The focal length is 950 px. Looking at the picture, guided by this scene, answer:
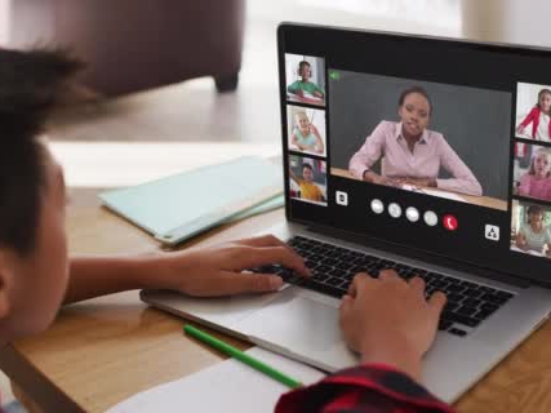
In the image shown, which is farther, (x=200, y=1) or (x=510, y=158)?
(x=200, y=1)

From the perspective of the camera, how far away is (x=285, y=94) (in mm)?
1095

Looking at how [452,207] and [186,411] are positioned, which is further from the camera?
[452,207]

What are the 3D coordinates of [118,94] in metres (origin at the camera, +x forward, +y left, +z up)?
(3.39, 0.57, 0.40)

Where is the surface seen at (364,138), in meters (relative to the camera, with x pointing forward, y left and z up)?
(1.03, -0.10, 0.07)

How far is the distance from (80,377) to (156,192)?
17.6 inches

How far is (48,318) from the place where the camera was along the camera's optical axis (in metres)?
0.76

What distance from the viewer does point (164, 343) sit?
900mm

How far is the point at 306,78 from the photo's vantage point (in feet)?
3.52

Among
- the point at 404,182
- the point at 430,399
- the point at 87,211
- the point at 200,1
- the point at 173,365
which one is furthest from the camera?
the point at 200,1

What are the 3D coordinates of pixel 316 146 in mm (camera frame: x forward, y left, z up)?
(1089, -47, 69)

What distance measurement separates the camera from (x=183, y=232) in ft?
3.70

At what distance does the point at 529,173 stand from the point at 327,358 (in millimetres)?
273

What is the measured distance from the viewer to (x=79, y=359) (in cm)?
88

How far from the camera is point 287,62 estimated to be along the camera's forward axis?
1.08 m

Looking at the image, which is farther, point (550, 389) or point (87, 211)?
point (87, 211)

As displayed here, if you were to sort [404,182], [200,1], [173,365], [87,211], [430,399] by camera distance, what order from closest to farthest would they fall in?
1. [430,399]
2. [173,365]
3. [404,182]
4. [87,211]
5. [200,1]

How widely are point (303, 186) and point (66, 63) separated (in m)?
0.46

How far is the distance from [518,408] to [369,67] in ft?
1.32

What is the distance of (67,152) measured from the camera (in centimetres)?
302

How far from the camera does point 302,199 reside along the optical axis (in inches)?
44.4

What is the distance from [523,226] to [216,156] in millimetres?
2050

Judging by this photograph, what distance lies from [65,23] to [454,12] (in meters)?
1.73
